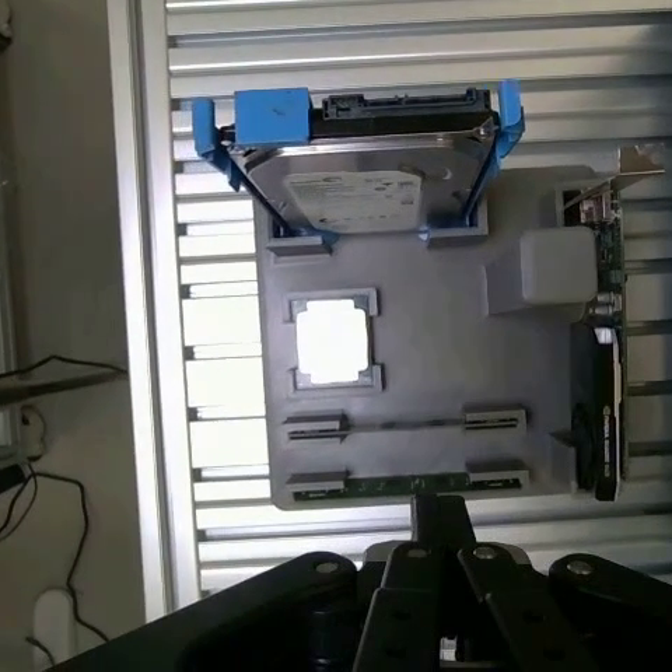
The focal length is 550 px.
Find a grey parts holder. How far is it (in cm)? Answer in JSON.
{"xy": [433, 350], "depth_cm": 34.6}
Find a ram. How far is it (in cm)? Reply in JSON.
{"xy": [398, 482], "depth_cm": 34.5}
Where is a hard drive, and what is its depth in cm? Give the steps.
Position in the image: (356, 184)
Endpoints: (223, 168), (498, 159)
Size in the image = sqrt((498 - 223)^2 + (168 - 159)^2) = 275 px
Real size: about 10.9 cm
Distance from the camera = focal length * real size / size in the image = 550 * 10.9 / 275 = 21.8 cm
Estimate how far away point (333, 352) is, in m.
0.33
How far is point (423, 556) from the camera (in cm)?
10.8
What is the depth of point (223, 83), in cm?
35.5
